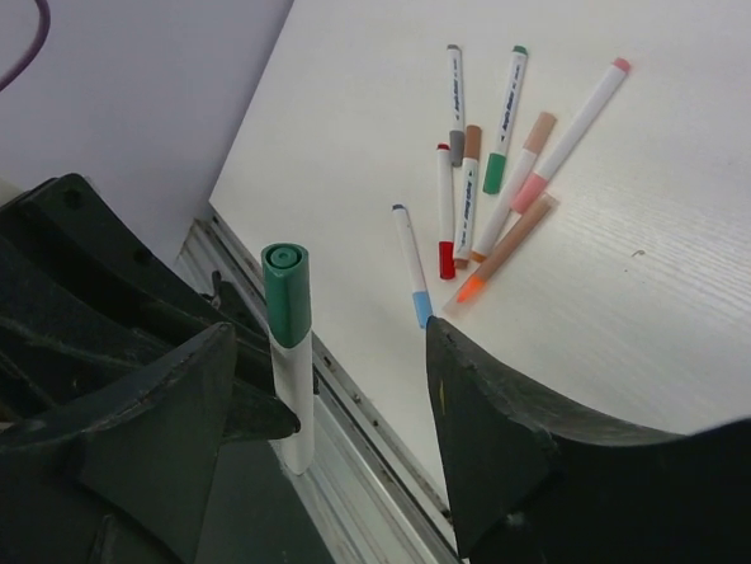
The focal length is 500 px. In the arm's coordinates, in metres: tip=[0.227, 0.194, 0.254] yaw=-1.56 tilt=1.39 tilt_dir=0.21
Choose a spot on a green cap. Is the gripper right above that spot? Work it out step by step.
Green cap: pixel (284, 261)
Where the gripper would land: (329, 329)
Offset right in the image ~ 0.012 m, after correcting for the viewing angle (in raw pixels, the point is left of the landing spot)
Offset up in the image ~ 0.010 m
Image right, in the arm's axes = (cos(yaw), sin(yaw)) = (cos(-1.56), sin(-1.56)) = (0.011, -1.000)
Image up, in the arm's axes = (-sin(yaw), cos(yaw)) = (1.000, 0.011)
Move = offset right * image right + offset up * image up = 0.012 * (0.011, -1.000) + 0.010 * (1.000, 0.011) = (0.010, -0.012) m
Target = tip + move = (0.227, 0.194) + (0.010, -0.012) = (0.237, 0.182) m
Distance to move = sqrt(0.010**2 + (-0.012)**2) = 0.016 m
Lined up (within 0.02 m)? 0.016 < 0.02, so yes
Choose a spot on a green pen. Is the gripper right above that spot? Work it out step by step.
Green pen: pixel (495, 167)
Where the gripper would land: (329, 329)
Offset right in the image ~ -0.055 m, after correcting for the viewing angle (in raw pixels, the point is right of the landing spot)
Offset up in the image ~ 0.189 m
Image right, in the arm's axes = (cos(yaw), sin(yaw)) = (cos(-1.56), sin(-1.56)) = (0.011, -1.000)
Image up, in the arm's axes = (-sin(yaw), cos(yaw)) = (1.000, 0.011)
Move = offset right * image right + offset up * image up = -0.055 * (0.011, -1.000) + 0.189 * (1.000, 0.011) = (0.188, 0.057) m
Target = tip + move = (0.227, 0.194) + (0.188, 0.057) = (0.415, 0.251) m
Distance to move = sqrt(0.188**2 + 0.057**2) = 0.196 m
Lined up (within 0.02 m)? 0.196 >= 0.02, so no
